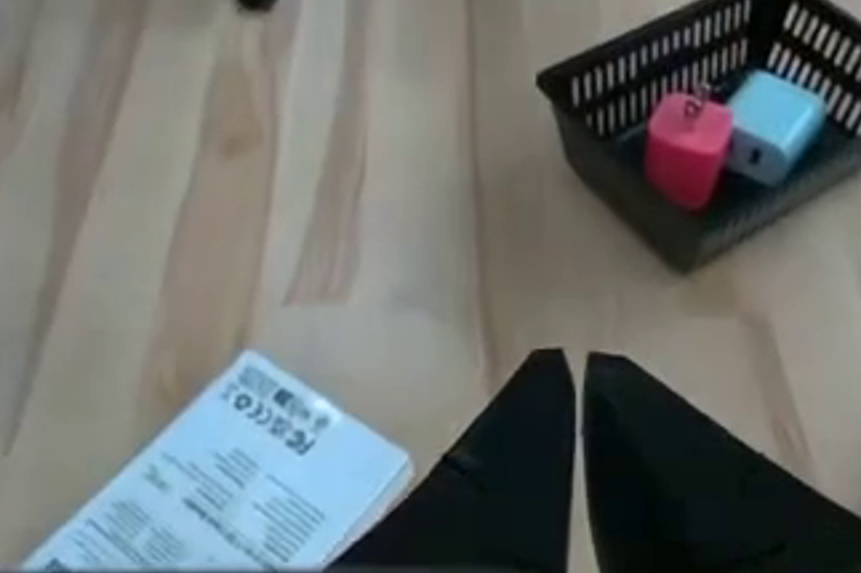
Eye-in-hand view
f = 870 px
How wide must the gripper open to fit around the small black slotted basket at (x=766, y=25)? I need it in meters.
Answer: 0.156m
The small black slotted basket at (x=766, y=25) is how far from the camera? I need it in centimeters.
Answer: 45.0cm
